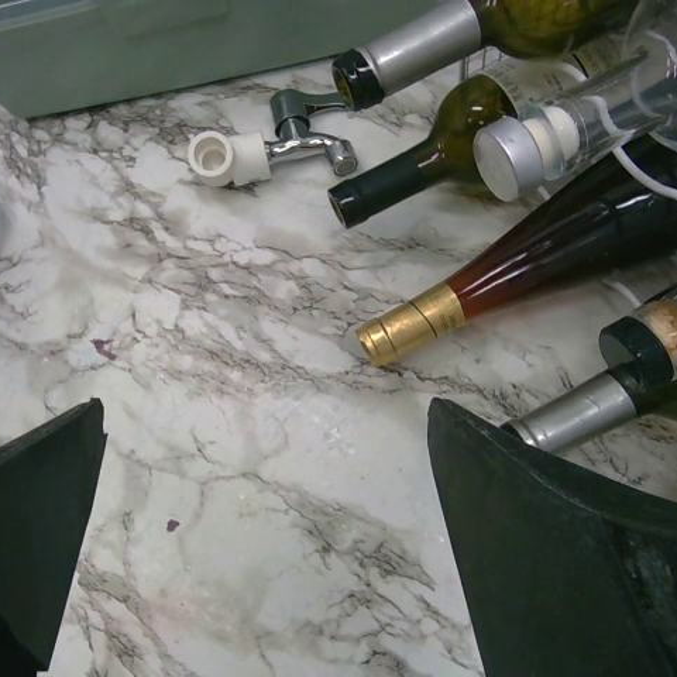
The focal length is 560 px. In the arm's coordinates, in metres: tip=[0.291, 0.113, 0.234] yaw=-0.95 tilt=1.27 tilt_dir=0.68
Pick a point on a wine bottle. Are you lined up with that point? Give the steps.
Wine bottle: at (526, 28)
Going straight down, the gripper lands at: (352, 502)
Error right in the image ≈ 0.113 m
Error up in the image ≈ 0.199 m
Image right, in the arm's axes = (cos(yaw), sin(yaw)) = (cos(-0.95), sin(-0.95)) = (0.582, -0.813)
Image up, in the arm's axes = (-sin(yaw), cos(yaw)) = (0.813, 0.582)
Move = error right × image right + error up × image up = 0.113 × (0.582, -0.813) + 0.199 × (0.813, 0.582) = (0.228, 0.024) m
Goal = tip + move = (0.291, 0.113) + (0.228, 0.024) = (0.519, 0.137) m
Length of the move = √(0.228² + 0.024²) = 0.229 m
Lined up (within 0.02 m)? 0.229 ≥ 0.02, so no
